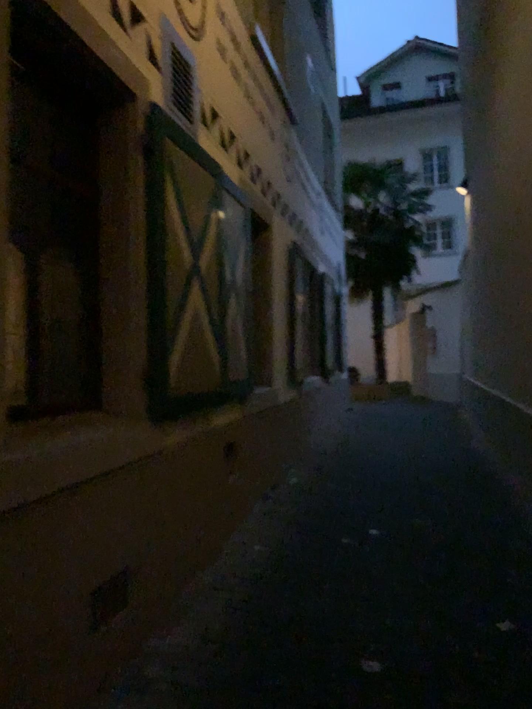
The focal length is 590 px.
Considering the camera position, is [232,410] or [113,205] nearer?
[113,205]

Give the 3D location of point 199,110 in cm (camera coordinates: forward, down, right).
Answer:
(375, -149, -41)

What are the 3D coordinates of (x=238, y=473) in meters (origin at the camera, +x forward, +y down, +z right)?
(4.42, 0.94, -0.20)

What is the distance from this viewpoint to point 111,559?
2420 mm

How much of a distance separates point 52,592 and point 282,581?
5.17 feet

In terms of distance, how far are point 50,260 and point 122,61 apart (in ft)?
3.08

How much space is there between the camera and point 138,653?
2.58 meters

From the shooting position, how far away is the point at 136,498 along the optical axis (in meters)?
2.67

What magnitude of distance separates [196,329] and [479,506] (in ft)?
8.92

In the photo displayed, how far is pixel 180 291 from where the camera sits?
3.08m

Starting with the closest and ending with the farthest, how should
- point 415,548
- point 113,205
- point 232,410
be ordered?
point 113,205, point 415,548, point 232,410

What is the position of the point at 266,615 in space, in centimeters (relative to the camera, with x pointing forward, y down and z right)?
(288, 130, 1)

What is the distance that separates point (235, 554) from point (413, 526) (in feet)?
4.41

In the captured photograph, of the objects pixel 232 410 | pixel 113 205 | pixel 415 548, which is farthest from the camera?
pixel 232 410

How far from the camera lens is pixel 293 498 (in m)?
4.88

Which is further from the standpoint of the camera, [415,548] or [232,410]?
[232,410]

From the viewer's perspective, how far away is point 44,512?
6.48 ft

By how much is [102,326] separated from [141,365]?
26 centimetres

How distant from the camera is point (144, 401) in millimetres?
2787

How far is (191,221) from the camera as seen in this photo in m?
3.26

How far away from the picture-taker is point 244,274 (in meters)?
4.37

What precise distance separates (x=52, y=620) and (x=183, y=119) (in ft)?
8.18
